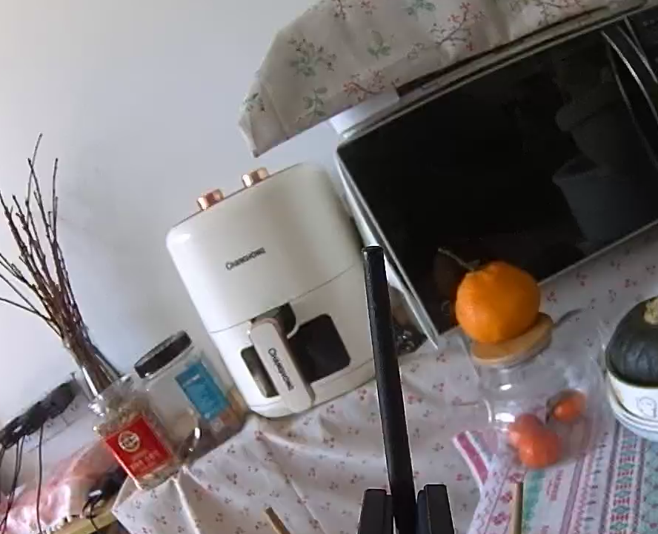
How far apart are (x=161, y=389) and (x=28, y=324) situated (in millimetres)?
452

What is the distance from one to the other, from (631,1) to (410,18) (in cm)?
26.8

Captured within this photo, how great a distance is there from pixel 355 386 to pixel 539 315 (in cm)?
27.9

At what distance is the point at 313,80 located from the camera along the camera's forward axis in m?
0.531

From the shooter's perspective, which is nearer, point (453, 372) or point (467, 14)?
point (467, 14)

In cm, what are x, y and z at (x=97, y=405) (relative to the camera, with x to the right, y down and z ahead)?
(-35.0, 19.1, 74.1)

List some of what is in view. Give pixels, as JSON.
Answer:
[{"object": "black chopstick", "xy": [388, 375]}]

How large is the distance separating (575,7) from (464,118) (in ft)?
0.614

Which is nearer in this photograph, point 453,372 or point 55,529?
point 453,372

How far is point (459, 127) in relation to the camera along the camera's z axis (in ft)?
1.869

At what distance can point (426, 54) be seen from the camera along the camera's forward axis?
53.2 centimetres

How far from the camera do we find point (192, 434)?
74.1 cm

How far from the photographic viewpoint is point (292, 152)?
2.786 ft

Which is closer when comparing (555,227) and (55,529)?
(555,227)

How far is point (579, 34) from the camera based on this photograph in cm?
53.9

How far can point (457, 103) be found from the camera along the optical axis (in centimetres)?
56.3

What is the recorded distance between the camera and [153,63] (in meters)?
0.897

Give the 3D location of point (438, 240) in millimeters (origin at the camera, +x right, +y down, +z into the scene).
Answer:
(120, -31, 594)
